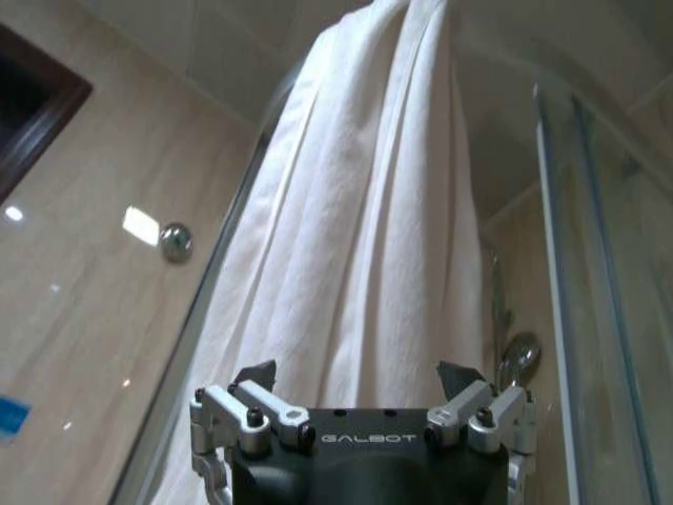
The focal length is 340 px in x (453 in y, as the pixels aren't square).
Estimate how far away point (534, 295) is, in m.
1.028
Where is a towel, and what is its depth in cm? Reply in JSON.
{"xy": [349, 281], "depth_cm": 29.5}
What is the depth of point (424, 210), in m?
0.340
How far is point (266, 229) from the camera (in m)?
0.415
